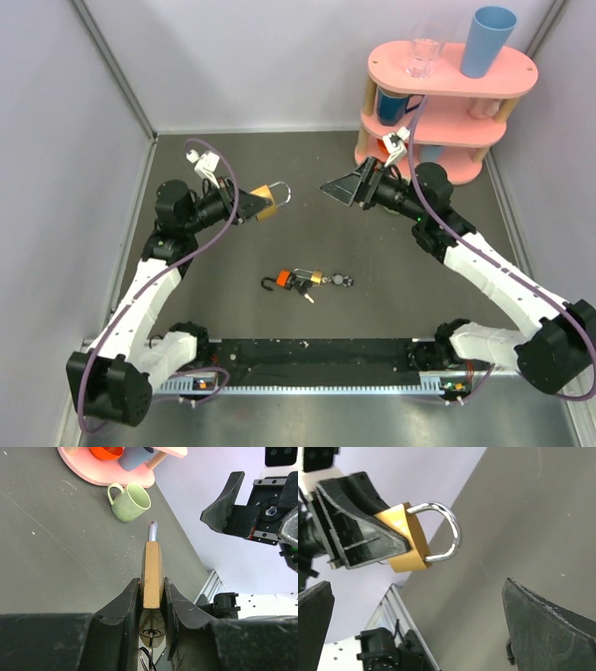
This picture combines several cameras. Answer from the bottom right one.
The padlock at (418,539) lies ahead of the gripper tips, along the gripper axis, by 9.9 centimeters.
